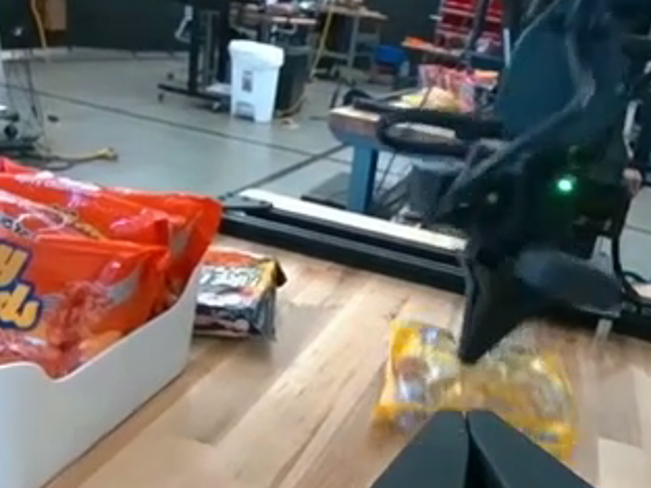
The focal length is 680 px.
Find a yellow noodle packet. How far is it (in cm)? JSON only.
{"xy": [514, 385], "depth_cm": 45.7}
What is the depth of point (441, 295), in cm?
67.1
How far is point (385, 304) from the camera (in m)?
0.623
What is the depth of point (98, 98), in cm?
531.0
